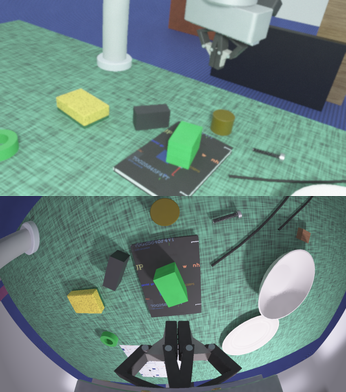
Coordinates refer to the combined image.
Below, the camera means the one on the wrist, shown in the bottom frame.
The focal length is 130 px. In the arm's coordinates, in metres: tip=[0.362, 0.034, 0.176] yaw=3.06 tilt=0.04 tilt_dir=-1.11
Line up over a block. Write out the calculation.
Block: pixel (171, 284)
Spot straight below the gripper: (175, 260)
Offset right in the picture ≈ -0.007 m
Offset up in the picture ≈ -0.026 m
Picture right, in the arm's axes = (cos(yaw), sin(yaw)) = (cos(3.06), sin(3.06)) = (-0.997, 0.082)
Picture up, in the arm's axes = (-sin(yaw), cos(yaw)) = (-0.082, -0.997)
Move = offset right * picture right + offset up * picture up = -0.007 * (-0.997, 0.082) + (-0.026) * (-0.082, -0.997) = (0.009, 0.025) m
Goal = tip + move = (0.362, 0.034) + (0.009, 0.025) = (0.371, 0.059) m
Distance to move = sqrt(0.009^2 + 0.025^2) = 0.027 m
Lined up before moving (within 0.02 m)? 0.027 >= 0.02, so no
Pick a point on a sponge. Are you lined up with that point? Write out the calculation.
Sponge: pixel (86, 300)
Spot straight below the gripper: (175, 260)
Offset right in the picture ≈ -0.199 m
Offset up in the picture ≈ -0.080 m
Picture right, in the arm's axes = (cos(yaw), sin(yaw)) = (cos(3.06), sin(3.06)) = (-0.997, 0.082)
Picture up, in the arm's axes = (-sin(yaw), cos(yaw)) = (-0.082, -0.997)
Move = offset right * picture right + offset up * picture up = -0.199 * (-0.997, 0.082) + (-0.080) * (-0.082, -0.997) = (0.205, 0.063) m
Goal = tip + move = (0.362, 0.034) + (0.205, 0.063) = (0.567, 0.097) m
Distance to move = sqrt(0.205^2 + 0.063^2) = 0.214 m
Lined up (within 0.02 m)? 0.214 >= 0.02, so no
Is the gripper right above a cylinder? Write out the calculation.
Cylinder: pixel (164, 212)
Spot straight below the gripper: (175, 260)
Offset right in the picture ≈ -0.017 m
Offset up in the picture ≈ 0.083 m
Picture right, in the arm's axes = (cos(yaw), sin(yaw)) = (cos(3.06), sin(3.06)) = (-0.997, 0.082)
Picture up, in the arm's axes = (-sin(yaw), cos(yaw)) = (-0.082, -0.997)
Move = offset right * picture right + offset up * picture up = -0.017 * (-0.997, 0.082) + 0.083 * (-0.082, -0.997) = (0.010, -0.084) m
Goal = tip + move = (0.362, 0.034) + (0.010, -0.084) = (0.372, -0.050) m
Distance to move = sqrt(0.010^2 + (-0.084)^2) = 0.085 m
Lined up (within 0.02 m)? 0.085 >= 0.02, so no
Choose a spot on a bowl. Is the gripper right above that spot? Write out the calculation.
Bowl: pixel (286, 284)
Spot straight below the gripper: (175, 260)
Offset right in the picture ≈ 0.289 m
Offset up in the picture ≈ -0.042 m
Picture right, in the arm's axes = (cos(yaw), sin(yaw)) = (cos(3.06), sin(3.06)) = (-0.997, 0.082)
Picture up, in the arm's axes = (-sin(yaw), cos(yaw)) = (-0.082, -0.997)
Move = offset right * picture right + offset up * picture up = 0.289 * (-0.997, 0.082) + (-0.042) * (-0.082, -0.997) = (-0.285, 0.066) m
Goal = tip + move = (0.362, 0.034) + (-0.285, 0.066) = (0.077, 0.100) m
Distance to move = sqrt((-0.285)^2 + 0.066^2) = 0.293 m
Lined up (within 0.02 m)? 0.293 >= 0.02, so no
